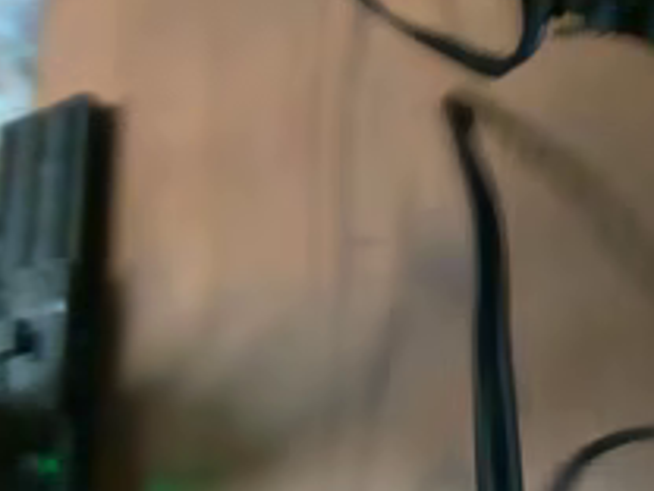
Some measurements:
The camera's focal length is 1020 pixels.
From where the picture was taken, the spot at pixel 473,388 is about 15.7 in away.
From where the picture was taken, the spot at pixel 11,64 is about 42.7 in away.
From where the picture was taken, the spot at pixel 363,347 is about 17.0 in away.
From where the picture was taken, the spot at pixel 33,332 is about 19.3 in away.
